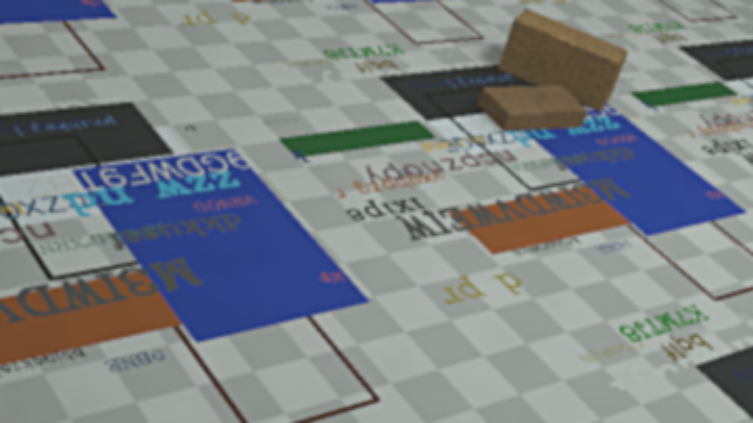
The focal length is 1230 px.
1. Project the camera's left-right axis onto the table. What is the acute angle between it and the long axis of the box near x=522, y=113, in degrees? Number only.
27
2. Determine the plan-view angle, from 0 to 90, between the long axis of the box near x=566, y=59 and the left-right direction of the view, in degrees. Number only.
25
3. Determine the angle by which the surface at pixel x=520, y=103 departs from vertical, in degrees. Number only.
88
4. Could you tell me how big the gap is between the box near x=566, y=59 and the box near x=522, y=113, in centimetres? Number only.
1.4
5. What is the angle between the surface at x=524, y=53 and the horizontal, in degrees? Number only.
90
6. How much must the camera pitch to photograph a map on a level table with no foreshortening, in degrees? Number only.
58
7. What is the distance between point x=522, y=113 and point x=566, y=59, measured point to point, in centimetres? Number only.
7.8
